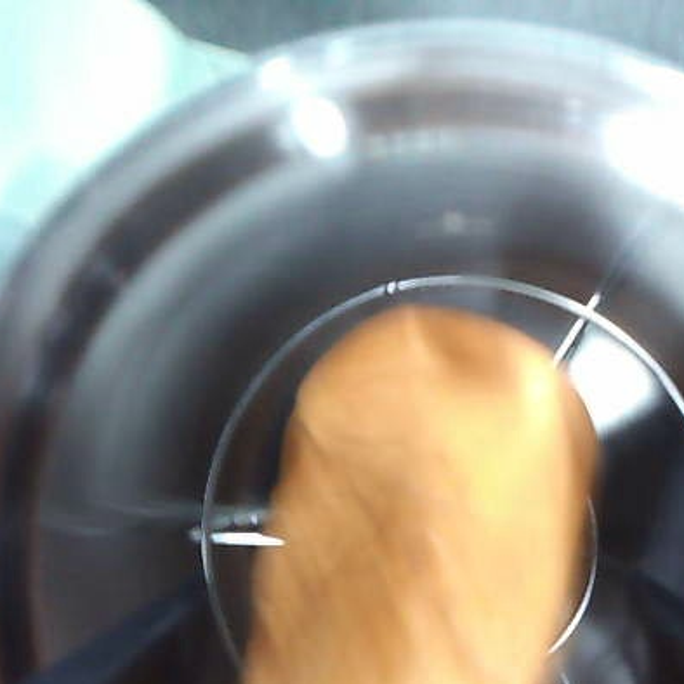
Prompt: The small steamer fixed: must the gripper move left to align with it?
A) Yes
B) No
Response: A

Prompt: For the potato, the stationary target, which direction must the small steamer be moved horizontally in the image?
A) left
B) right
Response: B

